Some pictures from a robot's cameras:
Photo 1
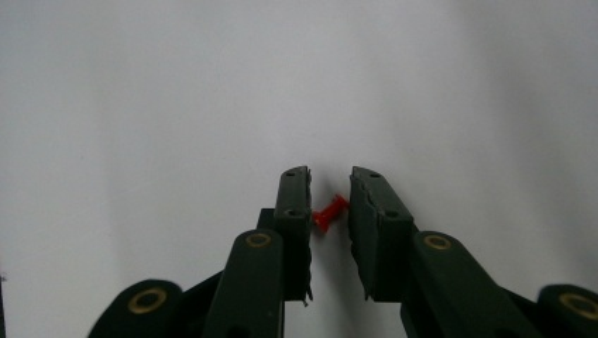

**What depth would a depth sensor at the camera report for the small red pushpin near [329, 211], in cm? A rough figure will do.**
About 10 cm.

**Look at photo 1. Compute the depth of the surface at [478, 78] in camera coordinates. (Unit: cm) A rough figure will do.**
About 12 cm.

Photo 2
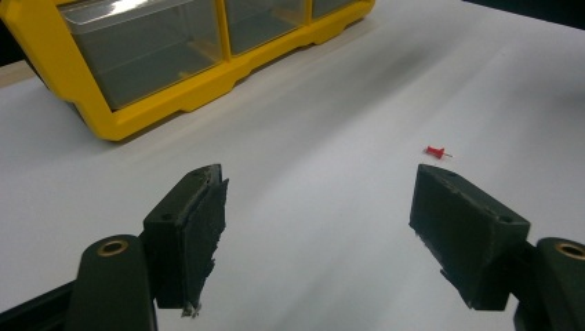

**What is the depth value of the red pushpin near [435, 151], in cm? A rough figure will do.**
About 25 cm.

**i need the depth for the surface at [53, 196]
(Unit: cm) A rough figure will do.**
About 22 cm.

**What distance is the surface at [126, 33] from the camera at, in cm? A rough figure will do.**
About 21 cm.

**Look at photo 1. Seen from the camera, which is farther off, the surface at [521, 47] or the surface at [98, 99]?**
The surface at [98, 99].

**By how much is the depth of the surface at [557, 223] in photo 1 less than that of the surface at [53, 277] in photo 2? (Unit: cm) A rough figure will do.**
8 cm.

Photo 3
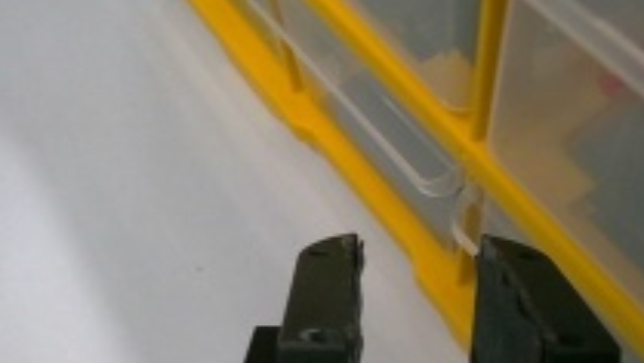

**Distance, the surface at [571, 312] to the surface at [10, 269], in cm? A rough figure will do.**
About 30 cm.

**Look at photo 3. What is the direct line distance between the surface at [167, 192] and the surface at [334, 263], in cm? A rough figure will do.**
About 24 cm.

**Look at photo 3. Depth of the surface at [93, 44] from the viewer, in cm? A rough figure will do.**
About 39 cm.

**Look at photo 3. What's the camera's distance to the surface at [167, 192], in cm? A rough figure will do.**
About 33 cm.

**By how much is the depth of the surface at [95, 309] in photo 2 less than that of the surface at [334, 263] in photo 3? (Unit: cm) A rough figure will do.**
5 cm.

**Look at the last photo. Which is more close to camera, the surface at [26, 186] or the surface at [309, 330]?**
The surface at [309, 330].

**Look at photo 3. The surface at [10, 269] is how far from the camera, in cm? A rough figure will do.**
About 32 cm.

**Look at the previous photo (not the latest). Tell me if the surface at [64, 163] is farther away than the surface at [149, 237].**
Yes.

